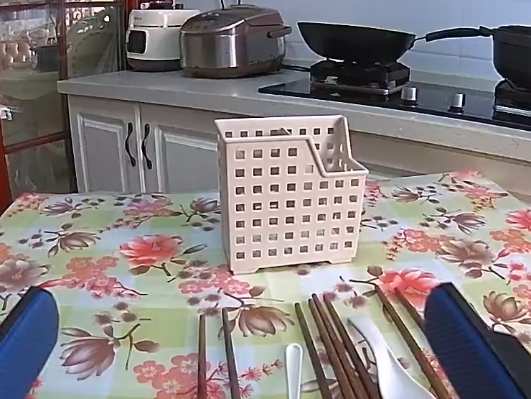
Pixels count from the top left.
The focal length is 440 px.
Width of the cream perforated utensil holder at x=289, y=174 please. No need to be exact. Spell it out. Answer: Fifteen centimetres.
